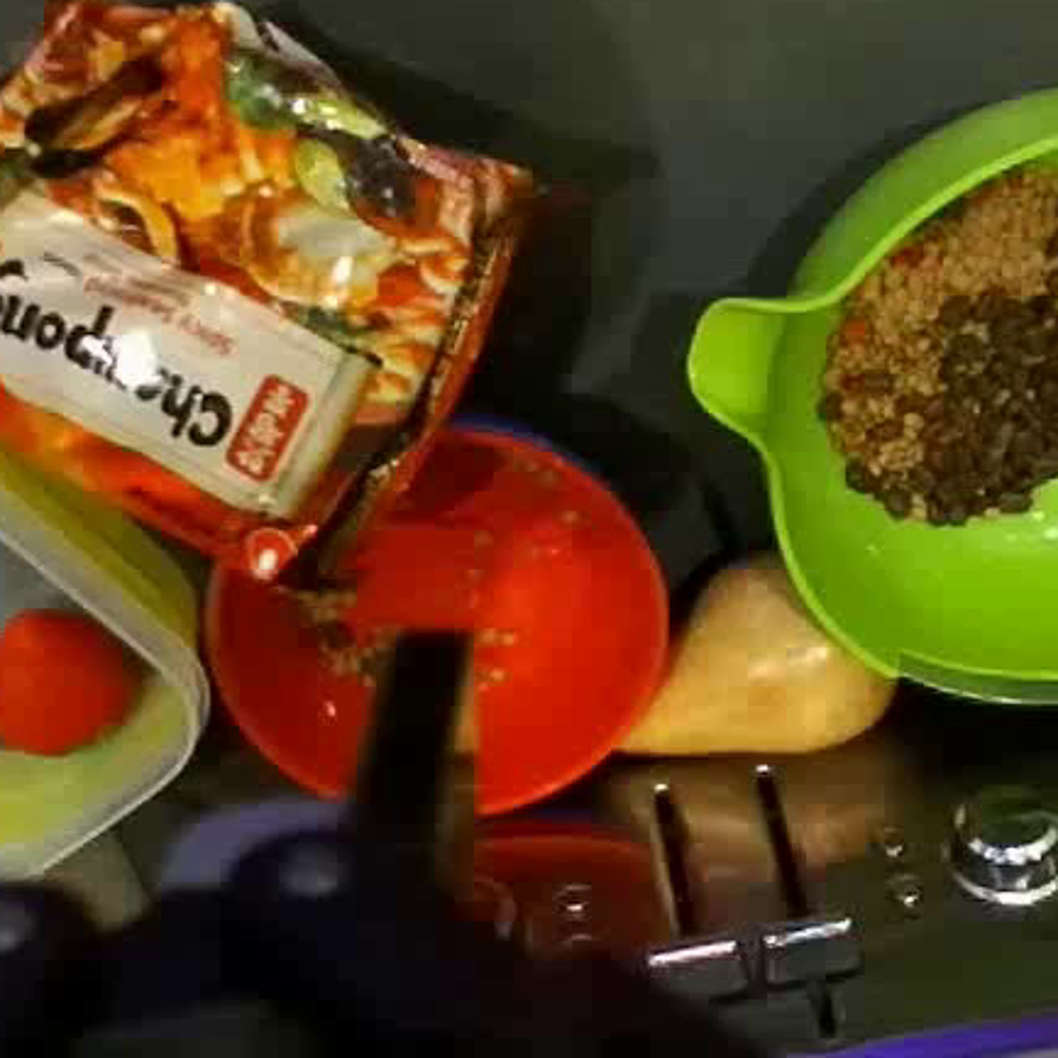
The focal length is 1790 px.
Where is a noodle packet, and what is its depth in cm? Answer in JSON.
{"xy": [191, 269], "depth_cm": 46.3}
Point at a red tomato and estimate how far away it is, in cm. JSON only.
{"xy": [59, 690], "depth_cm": 55.1}
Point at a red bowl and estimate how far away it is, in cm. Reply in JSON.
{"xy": [560, 592], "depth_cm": 56.7}
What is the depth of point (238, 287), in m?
0.467
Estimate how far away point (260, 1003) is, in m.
0.111
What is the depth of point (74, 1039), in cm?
10.6
